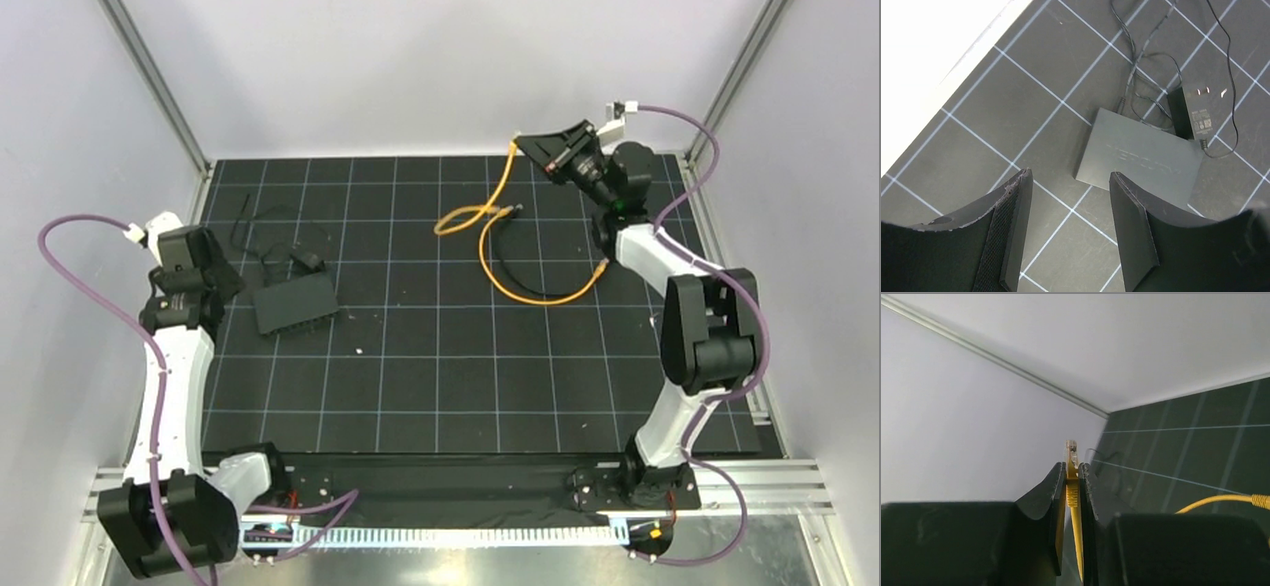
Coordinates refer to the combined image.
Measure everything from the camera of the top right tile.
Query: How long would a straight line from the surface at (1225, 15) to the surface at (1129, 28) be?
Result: Approx. 0.155m
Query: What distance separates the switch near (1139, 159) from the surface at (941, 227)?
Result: Approx. 0.288m
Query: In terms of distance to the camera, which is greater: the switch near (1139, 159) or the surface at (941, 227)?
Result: The switch near (1139, 159)
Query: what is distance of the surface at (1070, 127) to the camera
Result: Approx. 0.329m
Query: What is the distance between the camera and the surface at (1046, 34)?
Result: Approx. 0.327m
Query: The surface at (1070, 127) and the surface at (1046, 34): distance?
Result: Approx. 0.132m
